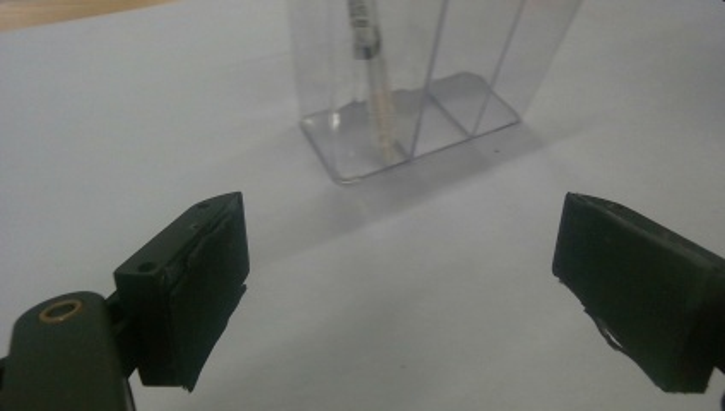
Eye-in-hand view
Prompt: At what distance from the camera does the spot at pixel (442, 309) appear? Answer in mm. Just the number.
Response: 152

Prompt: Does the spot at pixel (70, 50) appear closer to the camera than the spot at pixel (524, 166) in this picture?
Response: No.

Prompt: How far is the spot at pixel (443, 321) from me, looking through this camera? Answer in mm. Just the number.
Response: 149

